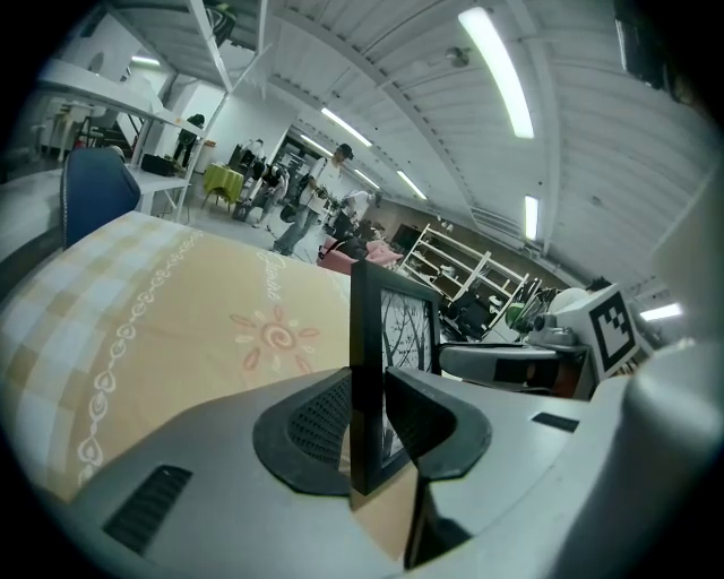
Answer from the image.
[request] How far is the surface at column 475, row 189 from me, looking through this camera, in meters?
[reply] 2.96 meters.
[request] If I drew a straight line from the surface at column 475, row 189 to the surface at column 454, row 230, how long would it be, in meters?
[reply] 1.59 meters.
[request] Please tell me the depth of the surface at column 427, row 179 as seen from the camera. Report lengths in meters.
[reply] 3.94 meters.
